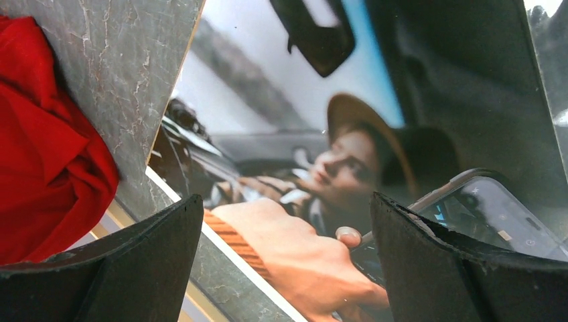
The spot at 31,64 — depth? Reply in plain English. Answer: Around 24.8 cm.
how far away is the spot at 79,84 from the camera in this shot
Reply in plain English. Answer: Its depth is about 26.5 cm.
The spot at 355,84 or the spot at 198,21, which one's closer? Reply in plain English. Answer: Closer: the spot at 355,84
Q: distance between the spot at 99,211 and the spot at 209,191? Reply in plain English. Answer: Straight line: 12.0 cm.
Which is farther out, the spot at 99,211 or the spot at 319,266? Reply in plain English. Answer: The spot at 99,211.
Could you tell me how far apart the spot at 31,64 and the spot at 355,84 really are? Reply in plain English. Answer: Roughly 28.1 cm.
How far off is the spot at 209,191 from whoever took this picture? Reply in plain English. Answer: Approximately 24.2 cm.
